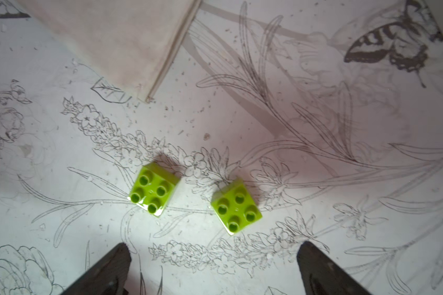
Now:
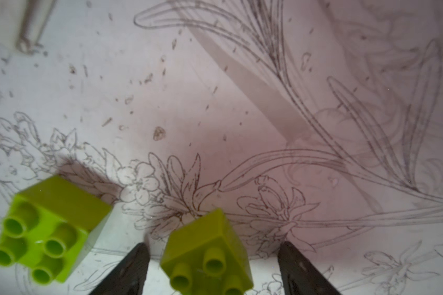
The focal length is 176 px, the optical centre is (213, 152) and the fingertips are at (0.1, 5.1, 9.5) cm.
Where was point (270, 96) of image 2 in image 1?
[263, 114]
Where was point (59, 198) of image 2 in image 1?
[158, 170]
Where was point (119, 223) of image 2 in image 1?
[183, 189]
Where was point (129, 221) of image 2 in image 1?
[189, 188]
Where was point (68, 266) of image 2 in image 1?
[162, 205]
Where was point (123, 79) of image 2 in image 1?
[190, 111]
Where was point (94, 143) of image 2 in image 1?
[173, 144]
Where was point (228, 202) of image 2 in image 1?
[244, 173]
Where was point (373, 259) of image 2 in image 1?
[340, 209]
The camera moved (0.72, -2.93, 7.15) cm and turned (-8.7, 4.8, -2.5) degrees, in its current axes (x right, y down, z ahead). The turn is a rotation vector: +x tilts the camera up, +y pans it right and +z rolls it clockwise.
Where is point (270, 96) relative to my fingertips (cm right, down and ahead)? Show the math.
Same point in image 1: (263, 114)
Lens distortion: small, but non-square pixels can throw off triangulation
Depth by eye ≈ 7.6 cm
Right of the camera = (x - centre x) × depth / focal length = (270 - 213) × 7.6 / 176 = 2.5 cm
Down from the camera = (y - centre y) × depth / focal length = (96 - 152) × 7.6 / 176 = -2.4 cm
From the fingertips = (right, down, depth) - fingertips = (2.5, -2.4, 7.6) - (0.1, 5.1, 9.5) = (2.4, -7.5, -1.9) cm
Between the fingers? no
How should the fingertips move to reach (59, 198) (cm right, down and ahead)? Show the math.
Same point in image 1: (158, 170)
Lens distortion: small
With the camera's turn undone = (158, 170) rotated by (8.7, -4.8, 2.5) degrees = (141, 141)
Shift in x = 141 - 59 = 82 px
Pixels from centre = 141 - 213 = -72 px
Depth = (focal length × move right - pixels from centre × move ahead) / shift = (176 × 0.72 - (-72) × 7.15) / 82 = (126.72 - (-514.8)) / 82 = 641.52 / 82 = 7.8 cm
Right of the camera ≈ -6.8 cm
Down from the camera ≈ 1.9 cm
From the fingertips = (right, down, depth) - fingertips = (-6.8, 1.9, 7.8) - (0.1, 5.1, 9.5) = (-6.9, -3.2, -1.7) cm
Between the fingers? no
